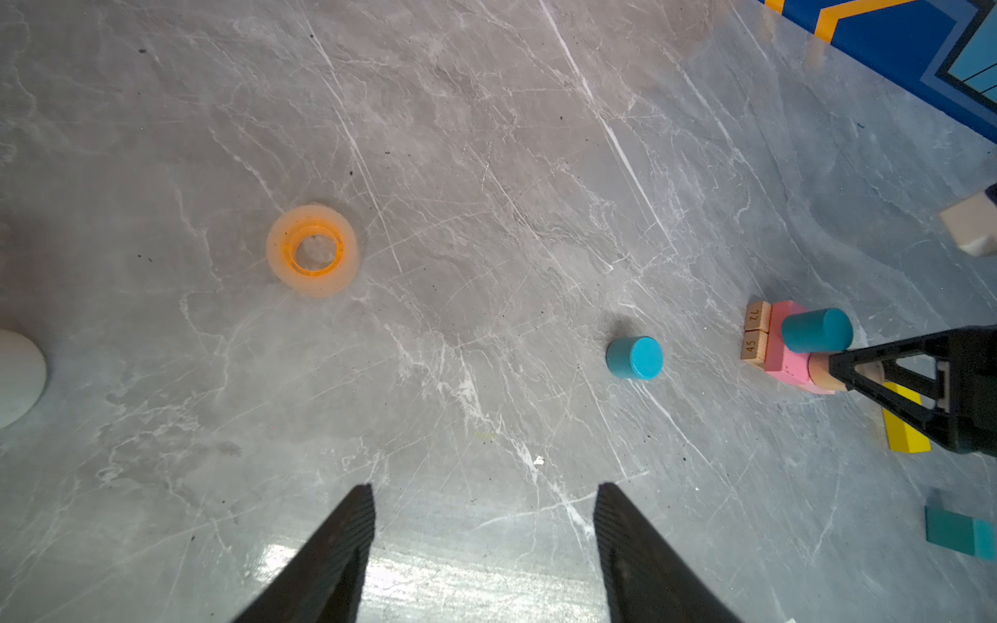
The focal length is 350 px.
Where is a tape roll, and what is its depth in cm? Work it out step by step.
Position in the image: (313, 219)
Opposite edges: (288, 284), (341, 215)
Span in the image = sqrt((341 - 288)^2 + (284 - 215)^2) = 87 px
Physical span ≈ 5.1 cm
Distance = focal length * physical span / span in the image = 350 * 5.1 / 87 = 20.5 cm
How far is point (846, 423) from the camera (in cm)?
32.8
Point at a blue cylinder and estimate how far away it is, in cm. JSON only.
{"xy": [815, 332], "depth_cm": 26.5}
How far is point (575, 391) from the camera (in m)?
0.263
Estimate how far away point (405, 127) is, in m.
0.262
